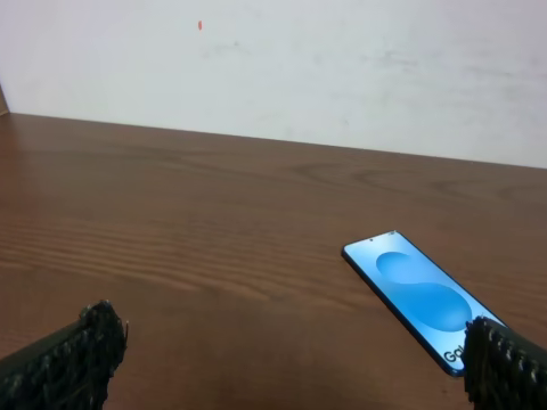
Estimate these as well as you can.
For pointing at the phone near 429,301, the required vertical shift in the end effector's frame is down.
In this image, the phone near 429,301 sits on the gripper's right.
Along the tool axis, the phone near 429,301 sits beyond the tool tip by 18.2 cm.
